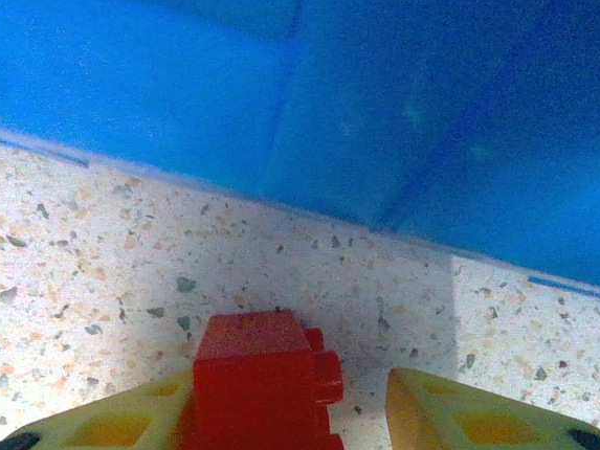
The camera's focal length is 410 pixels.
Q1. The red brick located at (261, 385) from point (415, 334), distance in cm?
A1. Roughly 4.9 centimeters.

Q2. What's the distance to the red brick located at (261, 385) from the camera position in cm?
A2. Roughly 6.6 centimeters.

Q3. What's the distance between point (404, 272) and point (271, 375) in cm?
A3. Roughly 4.7 centimeters.

